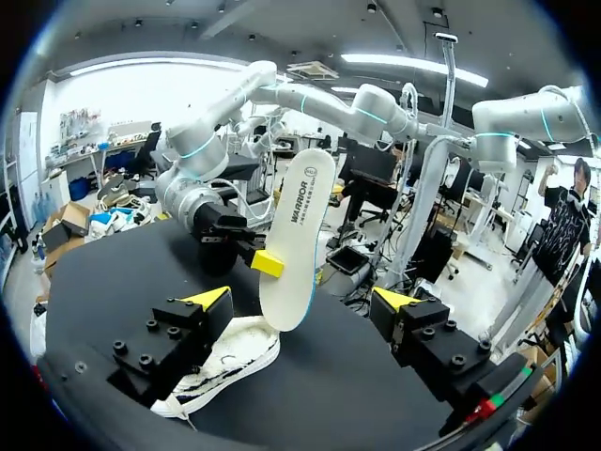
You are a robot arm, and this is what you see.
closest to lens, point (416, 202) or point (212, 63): point (416, 202)
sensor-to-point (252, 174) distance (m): 1.5
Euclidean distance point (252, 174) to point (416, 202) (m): 1.2
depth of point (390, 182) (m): 1.5
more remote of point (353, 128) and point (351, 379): point (353, 128)
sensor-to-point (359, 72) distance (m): 3.9
